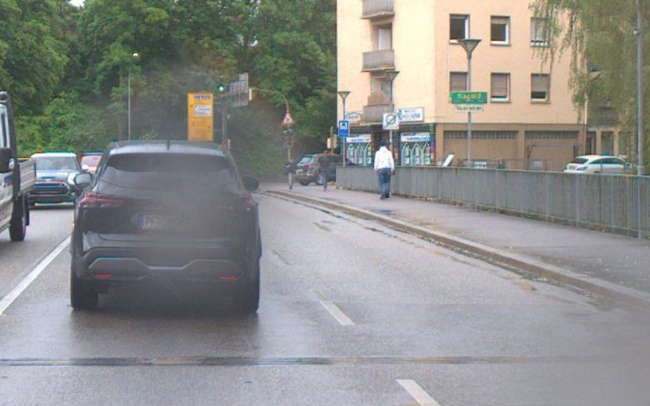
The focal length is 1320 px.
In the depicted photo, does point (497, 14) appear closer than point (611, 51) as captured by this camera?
No

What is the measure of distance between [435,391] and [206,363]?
185 cm

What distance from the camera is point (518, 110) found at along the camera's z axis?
71.6 meters

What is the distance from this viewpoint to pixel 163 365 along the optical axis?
974 cm

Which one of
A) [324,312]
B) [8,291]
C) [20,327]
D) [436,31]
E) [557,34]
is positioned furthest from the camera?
[436,31]

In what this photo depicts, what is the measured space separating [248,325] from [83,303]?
148 cm

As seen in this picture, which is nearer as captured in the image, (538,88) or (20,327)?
(20,327)

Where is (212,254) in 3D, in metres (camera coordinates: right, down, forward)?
(-1.01, 0.44, 11.77)

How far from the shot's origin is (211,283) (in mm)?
11858

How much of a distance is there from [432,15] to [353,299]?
56642mm

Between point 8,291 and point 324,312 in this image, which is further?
point 8,291

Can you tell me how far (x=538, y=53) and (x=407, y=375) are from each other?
2529 inches

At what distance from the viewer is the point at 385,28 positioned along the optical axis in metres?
75.5

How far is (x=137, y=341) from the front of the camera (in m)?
10.8

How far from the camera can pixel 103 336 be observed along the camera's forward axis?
11422 mm

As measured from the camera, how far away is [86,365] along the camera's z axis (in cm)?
947

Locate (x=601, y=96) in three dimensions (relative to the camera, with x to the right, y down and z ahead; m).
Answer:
(12.25, -4.58, 60.32)

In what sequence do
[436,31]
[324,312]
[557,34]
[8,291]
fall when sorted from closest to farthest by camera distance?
[324,312]
[8,291]
[557,34]
[436,31]

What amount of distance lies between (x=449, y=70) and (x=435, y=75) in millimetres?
900

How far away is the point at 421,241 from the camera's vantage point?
2379 cm

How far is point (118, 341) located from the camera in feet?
35.0

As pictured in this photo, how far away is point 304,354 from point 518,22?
206 feet

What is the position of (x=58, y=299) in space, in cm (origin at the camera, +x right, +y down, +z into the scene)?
(-273, 95, 1341)
